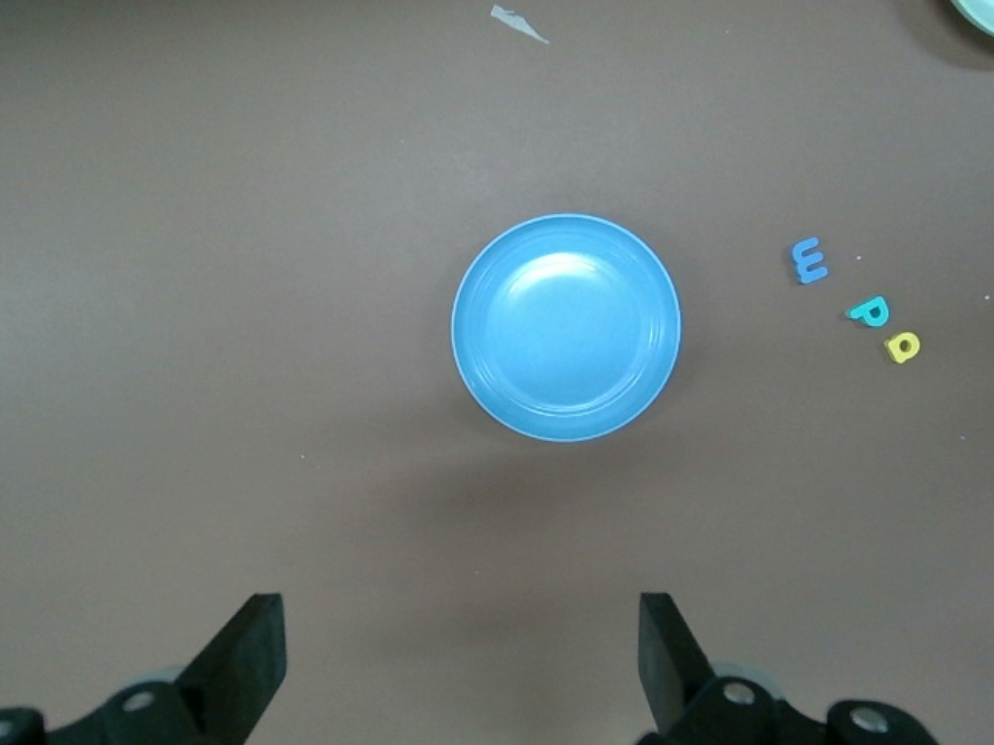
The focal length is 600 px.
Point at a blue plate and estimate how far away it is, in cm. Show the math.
Position in the image: (567, 309)
Edge pixels: (452, 328), (679, 328)
Span in pixels = 679 − 452 = 227 px
True span ≈ 19.6 cm
Distance from the camera = focal length × true span ÷ span in pixels = 600 × 19.6 ÷ 227 = 51.8 cm
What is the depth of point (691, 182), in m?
0.52
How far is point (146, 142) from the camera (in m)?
0.52
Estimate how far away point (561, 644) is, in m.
0.60
